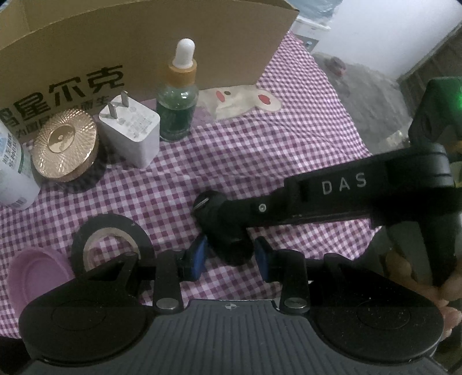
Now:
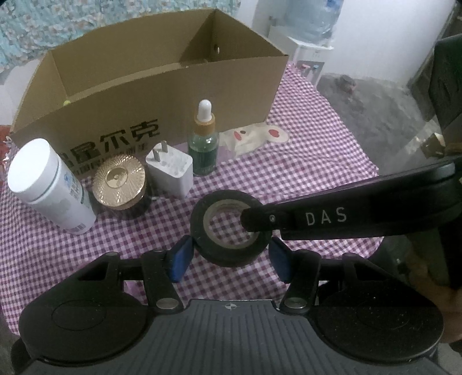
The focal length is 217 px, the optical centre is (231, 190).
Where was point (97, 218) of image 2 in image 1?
[41, 190]
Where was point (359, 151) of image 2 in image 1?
[356, 135]
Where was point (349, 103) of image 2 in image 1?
[336, 85]
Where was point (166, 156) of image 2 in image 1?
[126, 112]
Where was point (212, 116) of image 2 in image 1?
[194, 62]
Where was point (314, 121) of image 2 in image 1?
[310, 94]
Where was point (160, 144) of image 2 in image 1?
[120, 96]
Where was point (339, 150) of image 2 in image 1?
[335, 130]
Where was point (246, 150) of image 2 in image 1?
[229, 114]
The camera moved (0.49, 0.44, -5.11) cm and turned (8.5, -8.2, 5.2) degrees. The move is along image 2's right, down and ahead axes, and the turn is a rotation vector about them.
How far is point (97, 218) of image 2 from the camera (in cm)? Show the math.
Same point in image 1: (41, 190)
Lens distortion: too large to triangulate
Depth ≈ 20.5 cm
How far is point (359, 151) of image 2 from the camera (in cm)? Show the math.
Same point in image 1: (356, 135)
Lens distortion: too large to triangulate
Depth ≈ 30.5 cm
